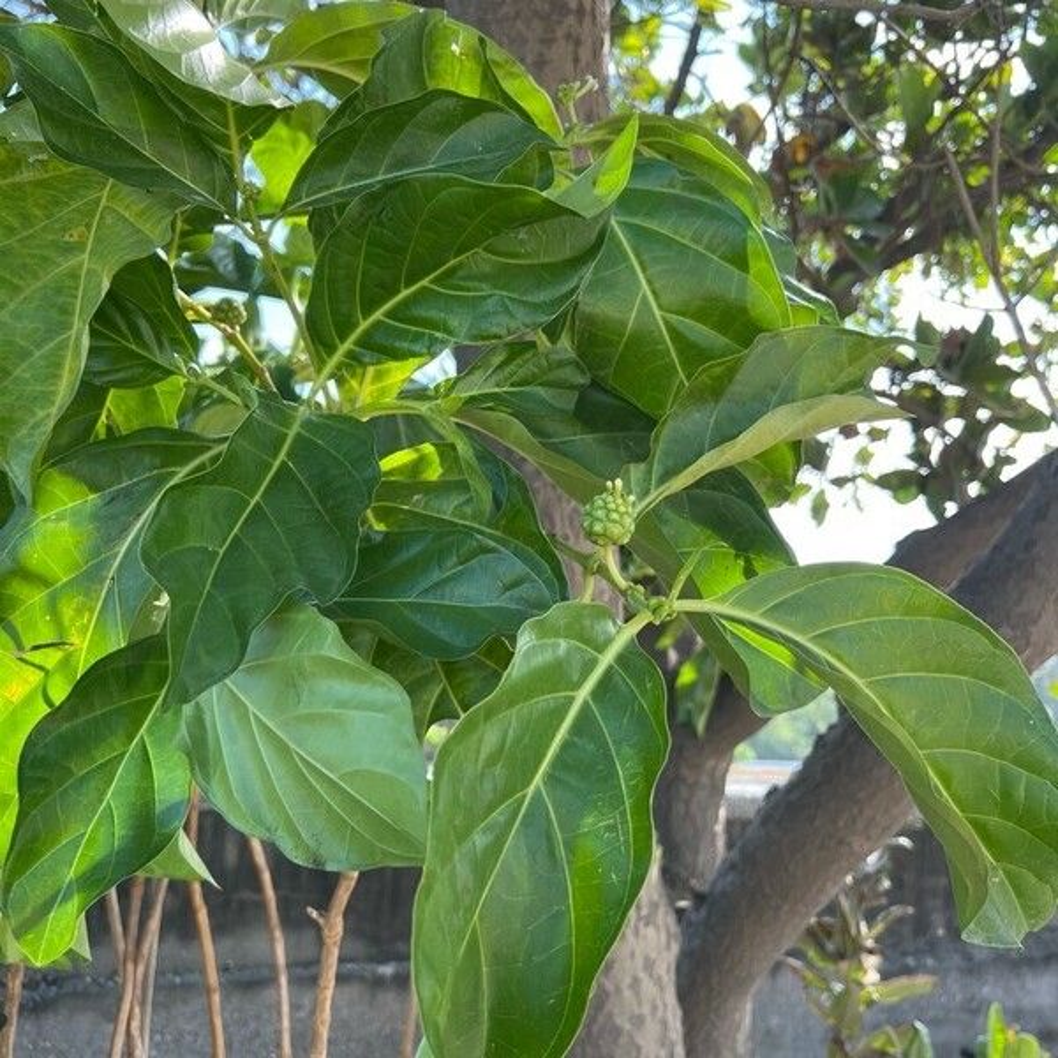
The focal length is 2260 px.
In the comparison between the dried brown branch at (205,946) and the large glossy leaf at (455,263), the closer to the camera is the large glossy leaf.
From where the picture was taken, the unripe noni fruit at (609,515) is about 107 cm away.
